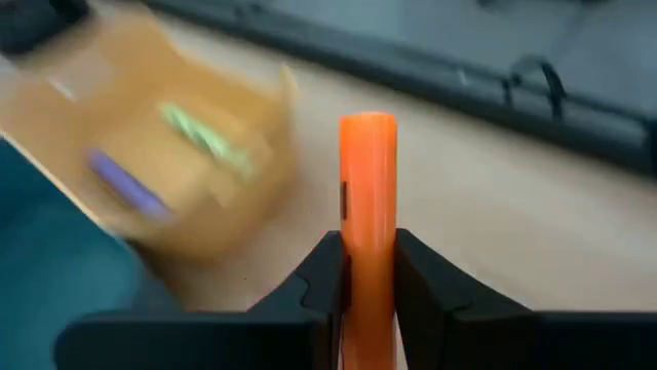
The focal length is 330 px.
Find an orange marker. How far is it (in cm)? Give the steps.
Position in the image: (366, 176)
Edges: (343, 241), (394, 241)
Size in the image = 394 − 343 = 51 px
Real size ≈ 1.4 cm
Depth = focal length × real size ÷ size in the image = 330 × 1.4 ÷ 51 = 9.1 cm
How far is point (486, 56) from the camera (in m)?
0.34
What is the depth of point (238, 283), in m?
0.23
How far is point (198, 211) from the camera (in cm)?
19.3
